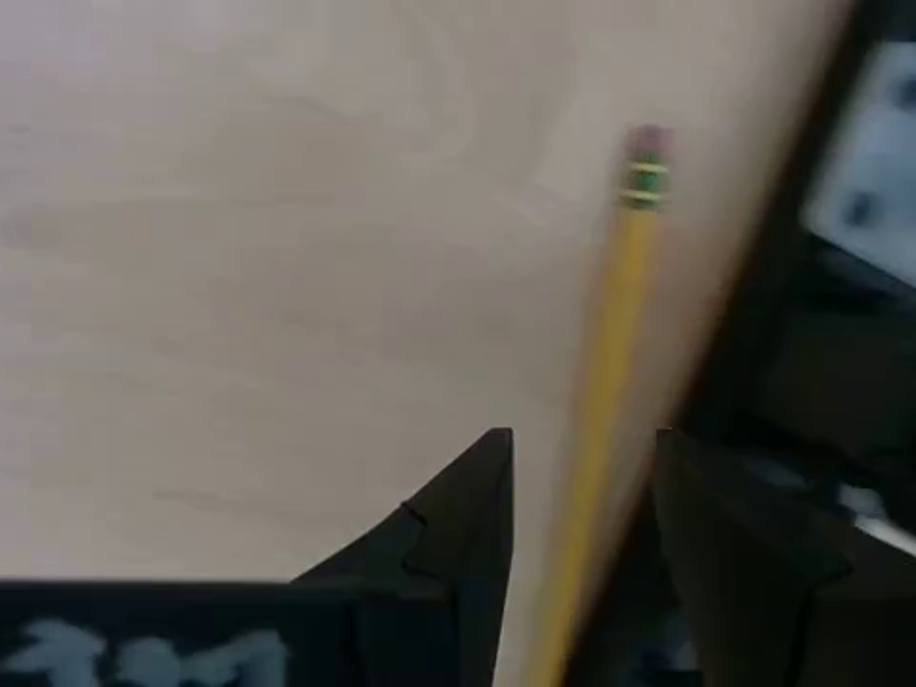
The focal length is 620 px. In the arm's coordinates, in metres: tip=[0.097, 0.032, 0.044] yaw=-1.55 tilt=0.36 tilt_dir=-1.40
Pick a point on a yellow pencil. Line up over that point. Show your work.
Yellow pencil: pixel (611, 344)
Spot straight below the gripper: (486, 357)
Gap right in the picture ≈ 0.035 m
Gap up in the picture ≈ -0.001 m
Picture right, in the arm's axes = (cos(yaw), sin(yaw)) = (cos(-1.55), sin(-1.55)) = (0.021, -1.000)
Picture up, in the arm's axes = (-sin(yaw), cos(yaw)) = (1.000, 0.021)
Move = gap right * picture right + gap up * picture up = 0.035 * (0.021, -1.000) + (-0.001) * (1.000, 0.021) = (0.000, -0.035) m
Target = tip + move = (0.097, 0.032) + (0.000, -0.035) = (0.097, -0.003) m
Distance to move = sqrt(0.000^2 + (-0.035)^2) = 0.035 m
Lined up before the move (within 0.02 m)? 0.035 >= 0.02, so no
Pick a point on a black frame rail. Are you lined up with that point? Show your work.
Black frame rail: pixel (863, 382)
Spot straight below the gripper: (486, 357)
Gap right in the picture ≈ 0.083 m
Gap up in the picture ≈ -0.004 m
Picture right, in the arm's axes = (cos(yaw), sin(yaw)) = (cos(-1.55), sin(-1.55)) = (0.021, -1.000)
Picture up, in the arm's axes = (-sin(yaw), cos(yaw)) = (1.000, 0.021)
Move = gap right * picture right + gap up * picture up = 0.083 * (0.021, -1.000) + (-0.004) * (1.000, 0.021) = (-0.002, -0.083) m
Target = tip + move = (0.097, 0.032) + (-0.002, -0.083) = (0.095, -0.051) m
Distance to move = sqrt((-0.002)^2 + (-0.083)^2) = 0.083 m
Lined up (within 0.02 m)? 0.083 >= 0.02, so no
